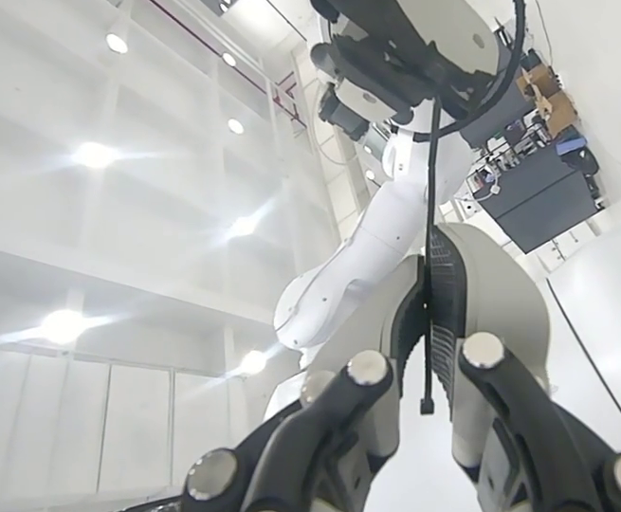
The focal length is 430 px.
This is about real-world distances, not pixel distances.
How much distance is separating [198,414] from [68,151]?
121.63 inches

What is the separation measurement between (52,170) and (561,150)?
5.172 meters

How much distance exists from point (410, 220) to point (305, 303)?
17.9cm

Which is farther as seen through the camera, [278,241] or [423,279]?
[278,241]

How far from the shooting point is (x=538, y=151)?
3.952 metres

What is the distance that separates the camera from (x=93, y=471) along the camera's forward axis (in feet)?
14.397

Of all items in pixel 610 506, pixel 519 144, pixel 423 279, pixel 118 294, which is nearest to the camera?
pixel 610 506

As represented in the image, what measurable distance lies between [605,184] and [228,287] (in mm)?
4582

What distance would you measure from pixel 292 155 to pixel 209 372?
3822mm

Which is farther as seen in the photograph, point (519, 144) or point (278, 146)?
point (278, 146)

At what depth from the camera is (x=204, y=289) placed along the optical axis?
17.672 ft

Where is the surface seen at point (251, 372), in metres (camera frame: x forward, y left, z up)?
(5.442, 0.614, -1.381)

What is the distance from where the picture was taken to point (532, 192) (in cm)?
433.9

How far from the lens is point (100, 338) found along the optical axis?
4913mm

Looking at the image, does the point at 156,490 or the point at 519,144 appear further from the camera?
the point at 156,490

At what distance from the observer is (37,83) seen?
5.440 metres

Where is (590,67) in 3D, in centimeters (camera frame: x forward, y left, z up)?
(257.8, -198.2, 136.4)

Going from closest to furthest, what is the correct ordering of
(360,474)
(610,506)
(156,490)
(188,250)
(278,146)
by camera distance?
(610,506), (360,474), (156,490), (188,250), (278,146)

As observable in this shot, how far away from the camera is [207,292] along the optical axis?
17.462 feet

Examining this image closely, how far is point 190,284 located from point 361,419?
541.4 cm

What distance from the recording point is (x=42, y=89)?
5420 millimetres

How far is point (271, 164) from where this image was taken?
7183 millimetres

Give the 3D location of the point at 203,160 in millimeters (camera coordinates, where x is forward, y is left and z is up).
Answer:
(6400, 1357, 1323)
